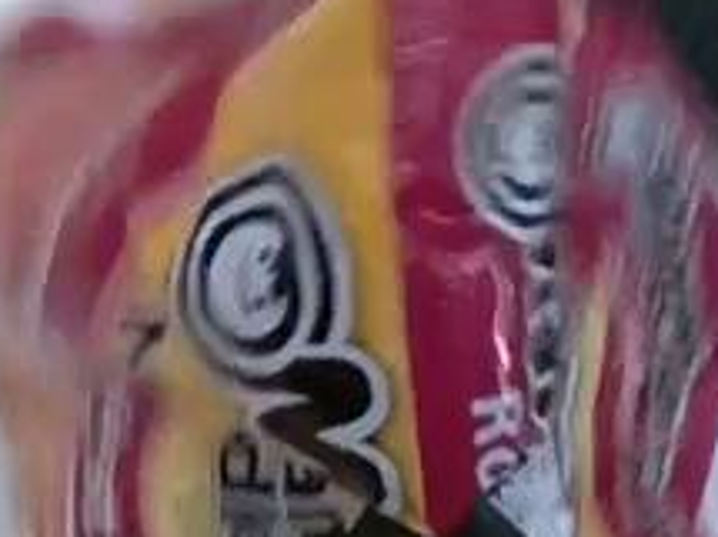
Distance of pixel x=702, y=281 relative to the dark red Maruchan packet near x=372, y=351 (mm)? 92
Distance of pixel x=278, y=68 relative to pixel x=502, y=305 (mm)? 32
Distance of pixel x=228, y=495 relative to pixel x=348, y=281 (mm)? 29
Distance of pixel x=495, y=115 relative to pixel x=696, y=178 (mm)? 82
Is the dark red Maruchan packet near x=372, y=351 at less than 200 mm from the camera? yes
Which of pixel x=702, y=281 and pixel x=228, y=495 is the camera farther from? pixel x=702, y=281
